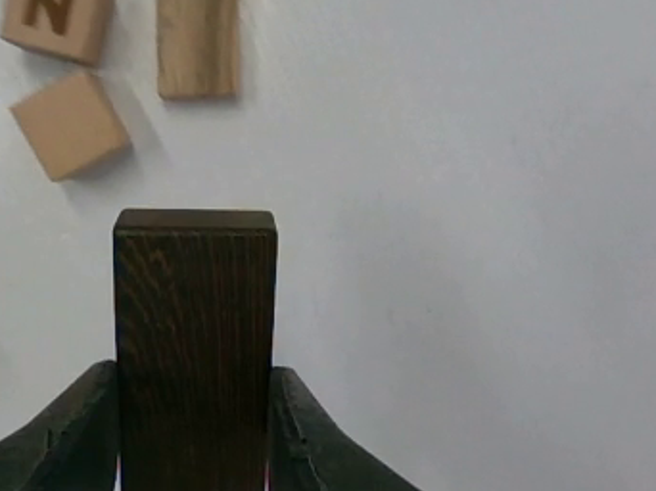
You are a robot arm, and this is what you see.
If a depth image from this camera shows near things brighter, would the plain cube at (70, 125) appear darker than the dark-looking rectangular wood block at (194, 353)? yes
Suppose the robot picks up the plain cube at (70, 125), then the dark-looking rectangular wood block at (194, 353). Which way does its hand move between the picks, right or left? right
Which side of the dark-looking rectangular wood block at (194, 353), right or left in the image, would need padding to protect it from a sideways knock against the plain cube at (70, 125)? left
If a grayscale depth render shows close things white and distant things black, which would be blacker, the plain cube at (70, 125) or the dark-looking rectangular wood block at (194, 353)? the plain cube
